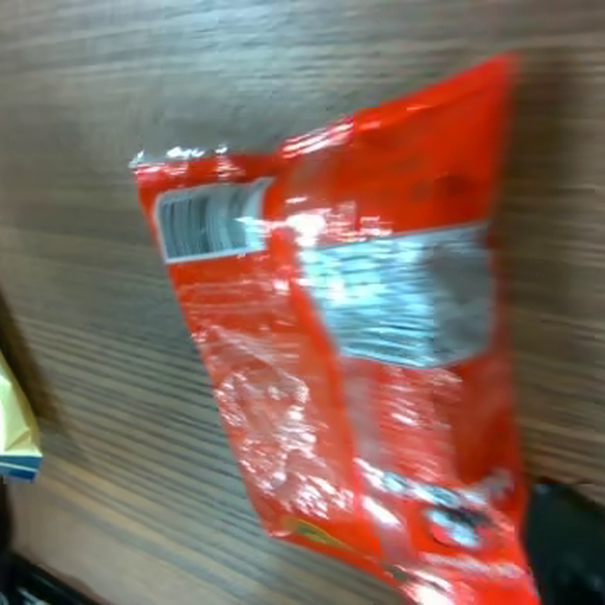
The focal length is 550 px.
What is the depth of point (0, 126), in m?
0.225
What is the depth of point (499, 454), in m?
0.133
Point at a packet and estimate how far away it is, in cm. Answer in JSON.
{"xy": [323, 236], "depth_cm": 12.5}
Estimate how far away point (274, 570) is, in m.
0.246
